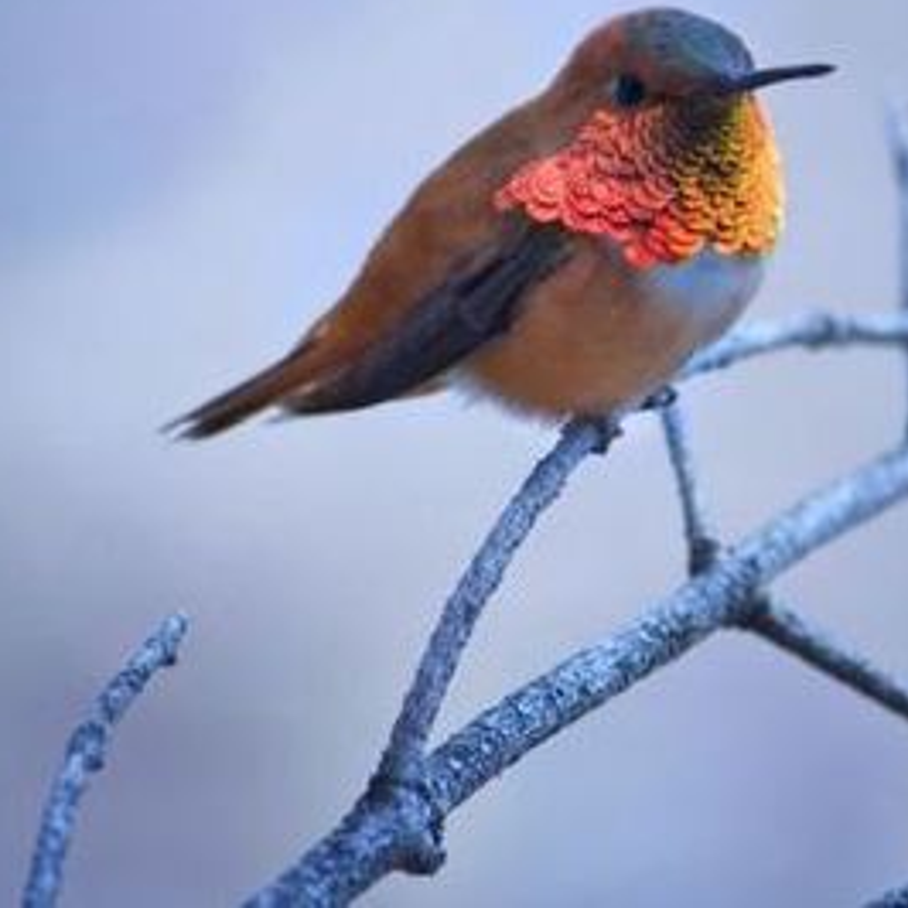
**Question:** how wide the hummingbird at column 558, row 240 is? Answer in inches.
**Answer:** 1.3 inches

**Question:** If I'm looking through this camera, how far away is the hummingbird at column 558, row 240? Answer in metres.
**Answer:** 0.332 metres

